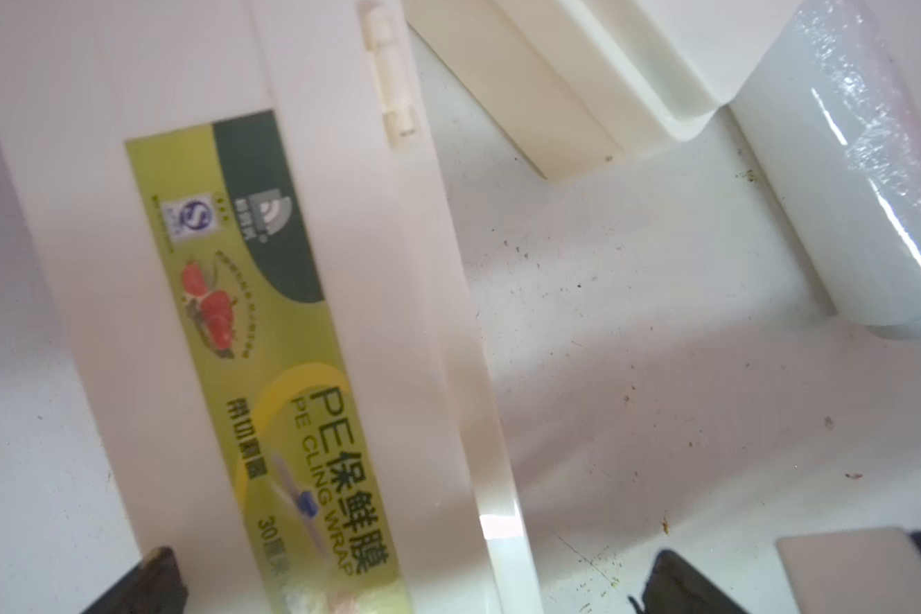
Q: please estimate depth for the plastic wrap roll at (827, 110)
No need to be exact. Tell me briefly.
A: About 195 mm from the camera.
Q: How much lateral travel brings the tool tip in line with the plastic wrap roll at (827, 110)? No need to be exact. Tell me briefly.
A: Estimate: 177 mm right.
Q: To aim straight at the plastic wrap roll at (827, 110), how far up or down in the gripper's own frame should the gripper travel? No need to be exact. Answer in a sentence.
A: I'd say 71 mm up.
